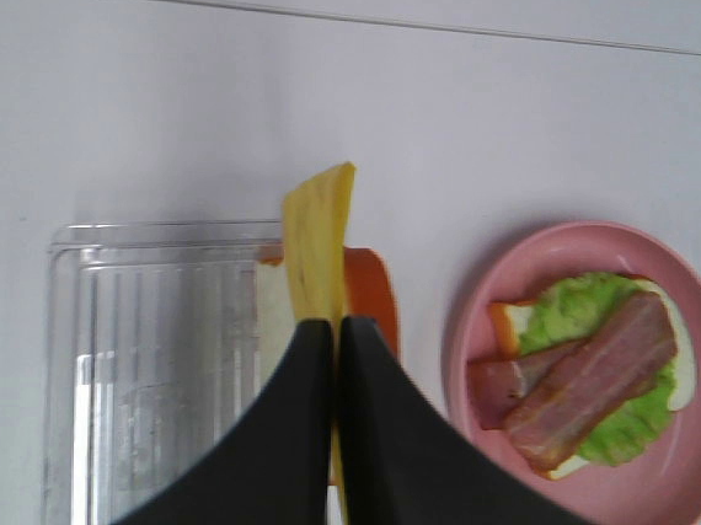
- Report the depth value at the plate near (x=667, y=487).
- 40.3cm.
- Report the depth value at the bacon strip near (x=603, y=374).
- 37.6cm.
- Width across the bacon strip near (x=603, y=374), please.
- 4.4cm.
